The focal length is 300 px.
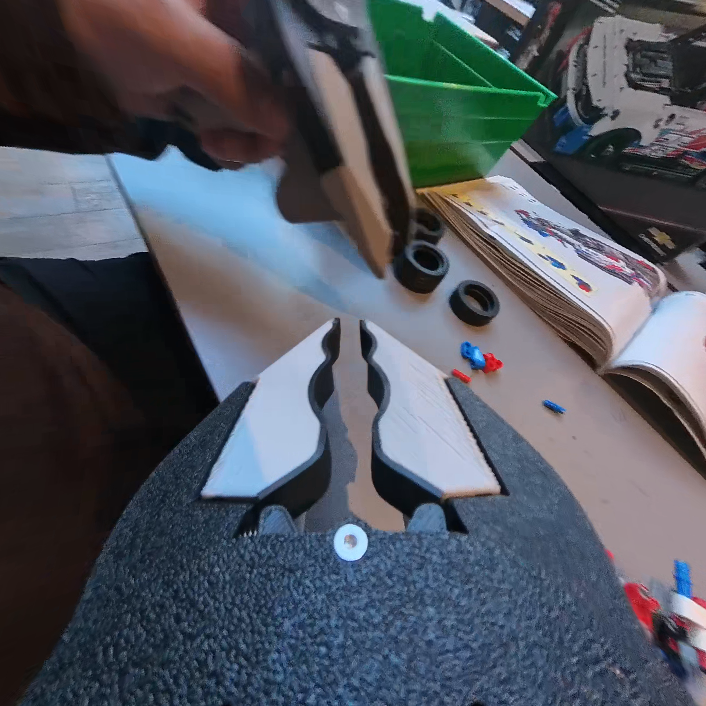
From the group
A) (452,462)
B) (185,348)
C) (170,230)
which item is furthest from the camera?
(185,348)

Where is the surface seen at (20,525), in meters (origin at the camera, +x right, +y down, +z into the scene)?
(-0.125, 0.065, 0.111)

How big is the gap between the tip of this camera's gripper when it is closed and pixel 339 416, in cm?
6.0

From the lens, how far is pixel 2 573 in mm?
103

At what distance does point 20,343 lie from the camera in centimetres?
13.9

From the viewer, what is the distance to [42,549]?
11.6 centimetres

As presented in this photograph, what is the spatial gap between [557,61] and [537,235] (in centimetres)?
42.0

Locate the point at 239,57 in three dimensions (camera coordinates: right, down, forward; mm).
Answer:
(-50, -130, 130)

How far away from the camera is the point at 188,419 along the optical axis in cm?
22.4

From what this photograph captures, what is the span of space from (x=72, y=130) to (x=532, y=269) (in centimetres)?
34.9

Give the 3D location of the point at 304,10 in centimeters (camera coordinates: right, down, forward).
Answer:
(-1.9, -13.6, 11.7)

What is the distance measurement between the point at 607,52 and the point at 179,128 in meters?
0.633

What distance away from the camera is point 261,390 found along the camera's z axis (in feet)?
0.301

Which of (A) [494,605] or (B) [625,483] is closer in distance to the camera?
(A) [494,605]

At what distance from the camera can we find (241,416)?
8.2cm

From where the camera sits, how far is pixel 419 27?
390 mm

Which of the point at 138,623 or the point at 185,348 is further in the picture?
the point at 185,348

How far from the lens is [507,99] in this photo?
0.293m

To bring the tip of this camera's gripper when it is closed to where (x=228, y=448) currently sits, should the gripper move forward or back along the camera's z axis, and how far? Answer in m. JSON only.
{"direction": "back", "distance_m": 0.080}

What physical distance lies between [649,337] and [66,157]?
175.2 cm

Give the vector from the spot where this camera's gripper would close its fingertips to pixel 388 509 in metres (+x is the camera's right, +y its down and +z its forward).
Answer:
(0.020, 0.099, 0.009)

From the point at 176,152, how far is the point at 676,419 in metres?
0.510

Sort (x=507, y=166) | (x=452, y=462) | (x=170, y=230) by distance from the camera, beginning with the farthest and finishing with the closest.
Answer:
(x=507, y=166) > (x=170, y=230) > (x=452, y=462)

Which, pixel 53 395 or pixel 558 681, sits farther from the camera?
pixel 53 395

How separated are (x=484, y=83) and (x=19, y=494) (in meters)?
0.564

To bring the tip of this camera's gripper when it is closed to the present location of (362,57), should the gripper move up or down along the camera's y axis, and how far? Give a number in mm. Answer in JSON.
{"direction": "up", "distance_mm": 141}

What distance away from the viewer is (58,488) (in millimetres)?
129
